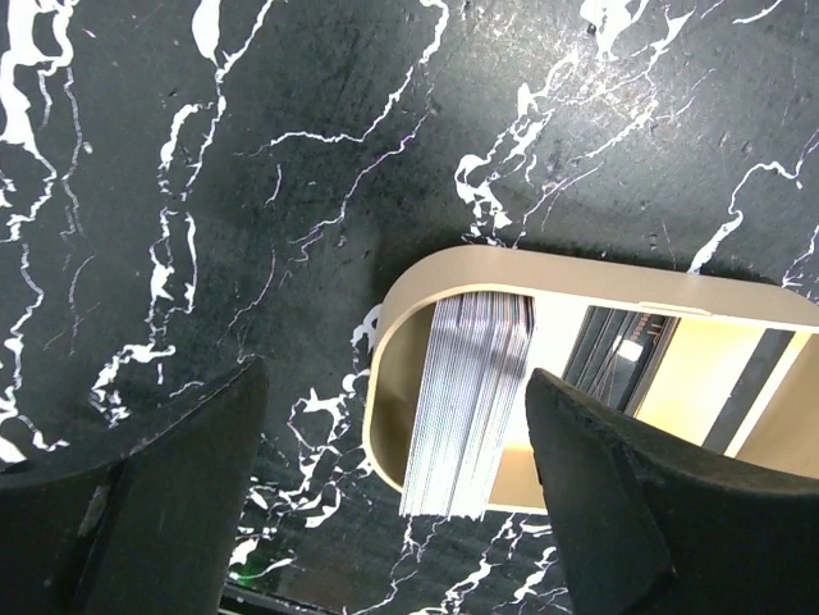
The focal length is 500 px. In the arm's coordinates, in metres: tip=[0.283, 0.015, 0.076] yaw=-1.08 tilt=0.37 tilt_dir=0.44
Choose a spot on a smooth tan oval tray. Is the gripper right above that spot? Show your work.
Smooth tan oval tray: pixel (723, 314)
Going straight down, the gripper lands at: (394, 330)
Error right in the picture ≈ 0.105 m
Error up in the picture ≈ 0.011 m
Picture right, in the arm's axes = (cos(yaw), sin(yaw)) = (cos(-1.08), sin(-1.08)) = (0.471, -0.882)
Picture up, in the arm's axes = (-sin(yaw), cos(yaw)) = (0.882, 0.471)
Move = error right * picture right + error up * picture up = 0.105 * (0.471, -0.882) + 0.011 * (0.882, 0.471) = (0.059, -0.087) m
Goal = tip + move = (0.283, 0.015) + (0.059, -0.087) = (0.342, -0.072) m
Length of the move = sqrt(0.059^2 + (-0.087)^2) = 0.105 m
Lined up (within 0.02 m)? 0.105 >= 0.02, so no
